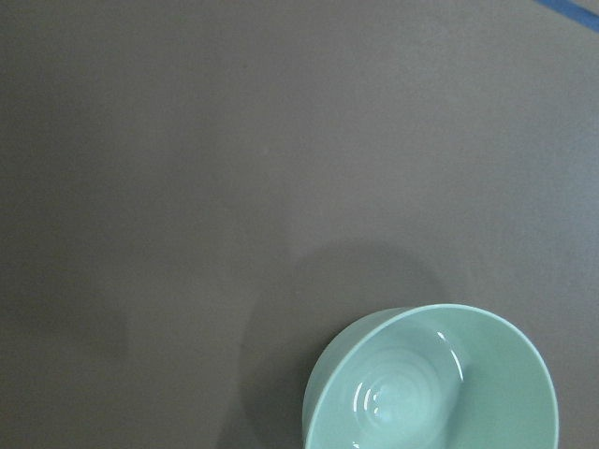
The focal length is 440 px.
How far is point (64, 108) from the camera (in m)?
0.189
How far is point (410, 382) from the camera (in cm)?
22.9
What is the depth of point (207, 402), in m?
0.207
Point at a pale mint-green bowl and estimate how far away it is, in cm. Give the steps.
Position in the image: (444, 376)
Endpoints: (311, 376), (549, 376)
Size in pixels = 549 - 311 = 238 px
Real size: about 11.3 cm
Depth = focal length * real size / size in pixels = 440 * 11.3 / 238 = 20.9 cm
